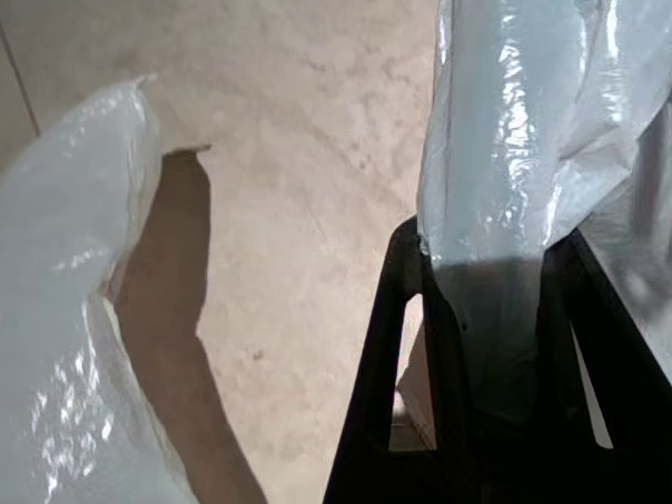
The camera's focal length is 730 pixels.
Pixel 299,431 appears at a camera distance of 17.3 inches.
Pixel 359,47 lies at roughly 19.9 inches from the camera.
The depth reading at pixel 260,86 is 20.3 inches.
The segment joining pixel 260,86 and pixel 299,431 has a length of 9.3 inches.
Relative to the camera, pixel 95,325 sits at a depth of 12.9 inches.
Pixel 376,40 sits 19.9 inches from the camera.
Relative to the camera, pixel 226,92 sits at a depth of 20.5 inches.
